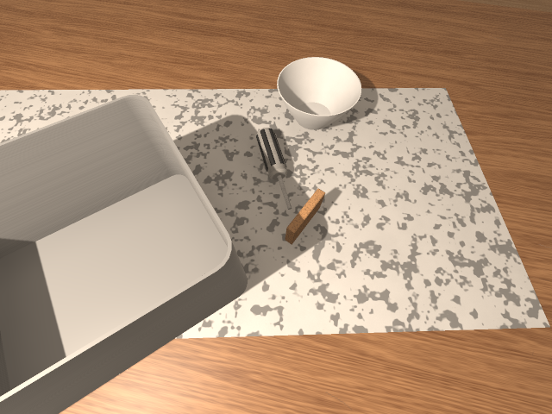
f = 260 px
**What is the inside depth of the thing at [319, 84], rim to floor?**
0.047 meters

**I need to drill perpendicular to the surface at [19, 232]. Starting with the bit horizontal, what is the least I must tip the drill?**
0 deg

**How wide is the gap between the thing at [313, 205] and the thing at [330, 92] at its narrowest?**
0.082 meters

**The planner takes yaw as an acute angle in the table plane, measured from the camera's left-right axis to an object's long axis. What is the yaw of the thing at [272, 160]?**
75 deg

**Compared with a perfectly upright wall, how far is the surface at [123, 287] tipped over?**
90 deg

